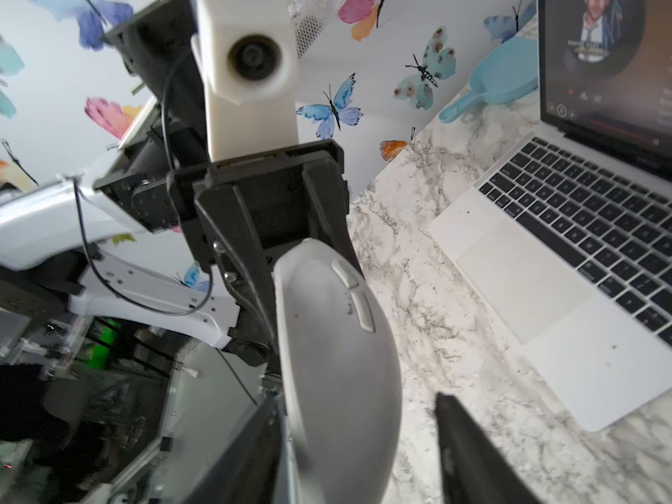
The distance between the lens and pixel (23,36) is 48.5 centimeters.
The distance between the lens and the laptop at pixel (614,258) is 28.1 centimeters.
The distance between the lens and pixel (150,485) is 74.7 centimeters.
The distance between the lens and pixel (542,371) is 28.4 centimeters.
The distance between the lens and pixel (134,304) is 39.6 centimeters.
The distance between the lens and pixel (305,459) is 7.7 centimeters.
